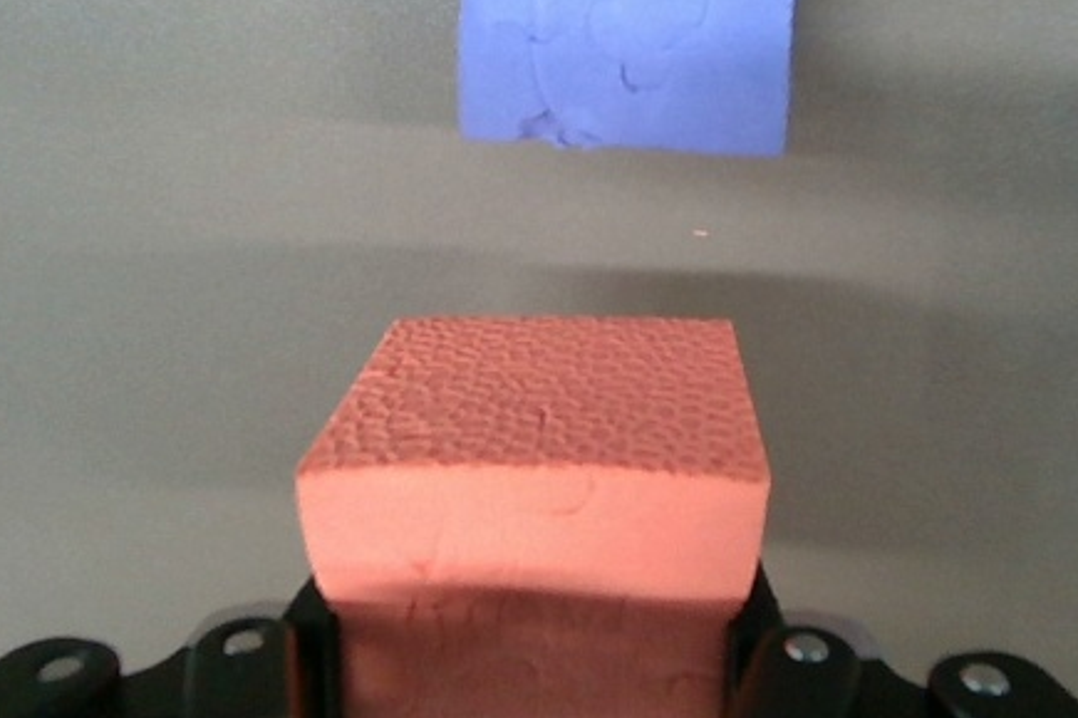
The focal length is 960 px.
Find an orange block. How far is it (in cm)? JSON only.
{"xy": [534, 493], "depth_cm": 12.1}
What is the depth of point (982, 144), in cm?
23.4
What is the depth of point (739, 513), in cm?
12.1
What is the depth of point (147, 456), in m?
0.267
